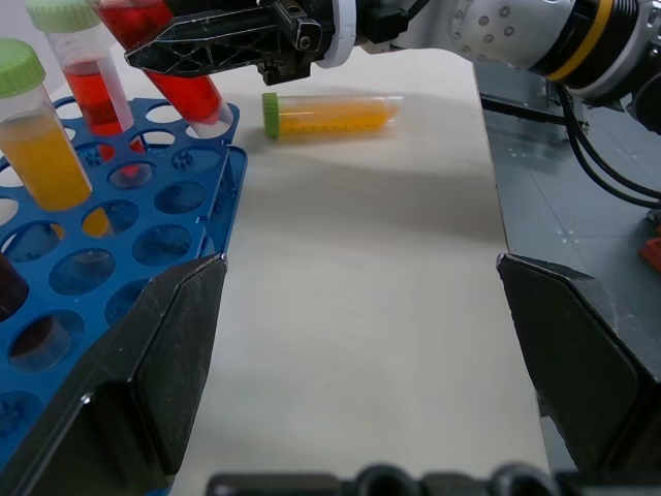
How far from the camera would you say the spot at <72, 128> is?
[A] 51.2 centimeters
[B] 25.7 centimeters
[B]
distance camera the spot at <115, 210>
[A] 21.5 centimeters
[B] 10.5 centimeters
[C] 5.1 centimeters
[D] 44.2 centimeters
[A]
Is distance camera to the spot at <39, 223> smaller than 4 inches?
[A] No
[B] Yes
[A]
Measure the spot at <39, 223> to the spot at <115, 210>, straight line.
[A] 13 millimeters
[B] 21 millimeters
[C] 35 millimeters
[C]
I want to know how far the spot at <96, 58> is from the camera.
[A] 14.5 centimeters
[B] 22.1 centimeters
[B]
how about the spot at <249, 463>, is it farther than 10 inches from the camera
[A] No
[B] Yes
[A]
